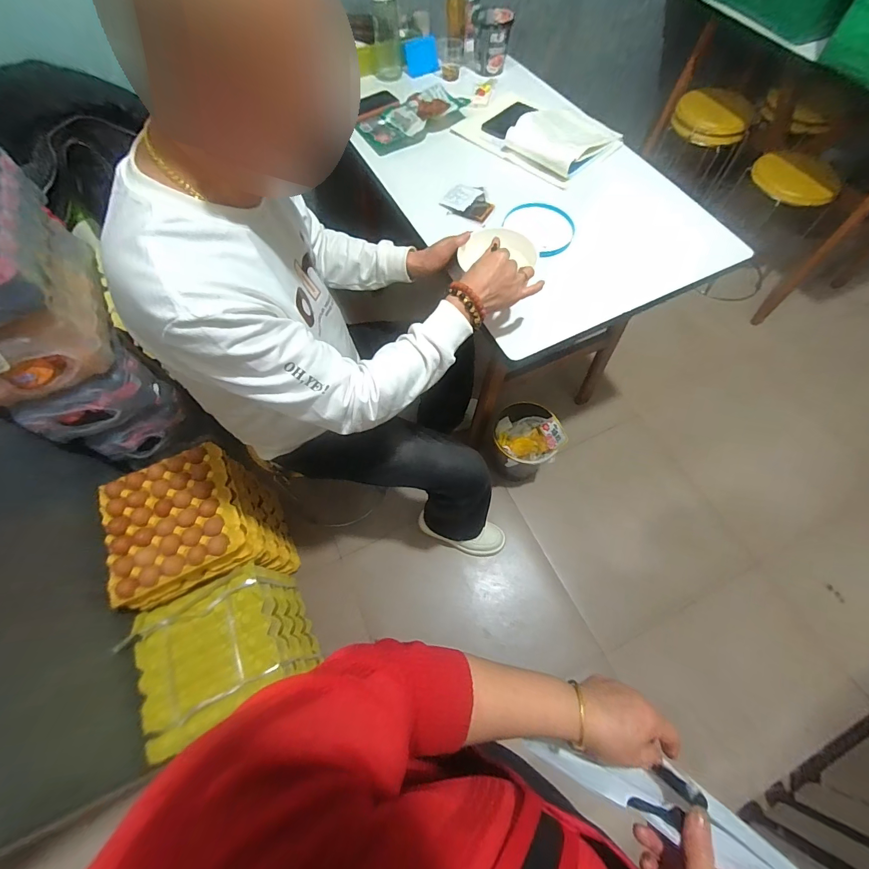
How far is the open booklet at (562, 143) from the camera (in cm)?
93.8
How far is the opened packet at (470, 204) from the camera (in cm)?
87.7
